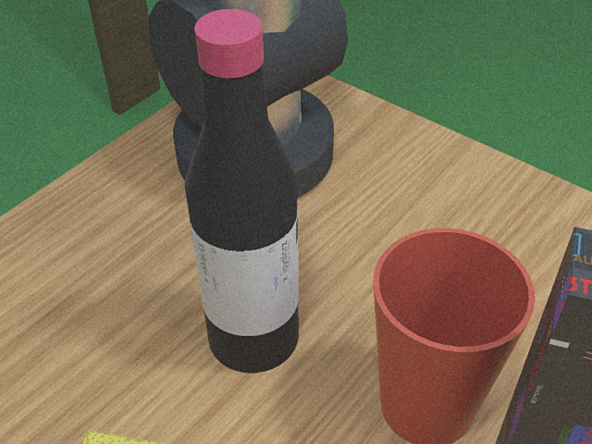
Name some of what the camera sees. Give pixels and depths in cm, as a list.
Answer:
- cup (445, 309): 44.6 cm

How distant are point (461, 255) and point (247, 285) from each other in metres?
0.119

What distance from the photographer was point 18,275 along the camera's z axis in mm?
541

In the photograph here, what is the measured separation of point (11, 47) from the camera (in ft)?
8.028

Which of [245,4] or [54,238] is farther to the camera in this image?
[54,238]

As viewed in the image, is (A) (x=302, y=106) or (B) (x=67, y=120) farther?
(B) (x=67, y=120)

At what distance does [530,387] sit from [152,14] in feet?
1.163

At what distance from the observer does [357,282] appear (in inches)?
21.00

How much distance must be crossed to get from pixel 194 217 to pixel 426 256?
5.08 inches

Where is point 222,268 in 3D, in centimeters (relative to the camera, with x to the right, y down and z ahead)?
(-4.0, 2.5, 41.3)

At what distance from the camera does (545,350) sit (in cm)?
31.5

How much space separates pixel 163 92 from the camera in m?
2.271

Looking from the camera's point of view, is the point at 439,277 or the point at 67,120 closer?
the point at 439,277

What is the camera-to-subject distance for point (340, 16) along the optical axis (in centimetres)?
53.6

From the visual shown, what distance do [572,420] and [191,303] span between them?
0.269m

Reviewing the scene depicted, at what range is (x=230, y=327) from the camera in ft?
1.478

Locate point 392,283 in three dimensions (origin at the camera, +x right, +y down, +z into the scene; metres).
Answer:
(0.053, 0.034, 0.416)

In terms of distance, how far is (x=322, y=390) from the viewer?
472 millimetres
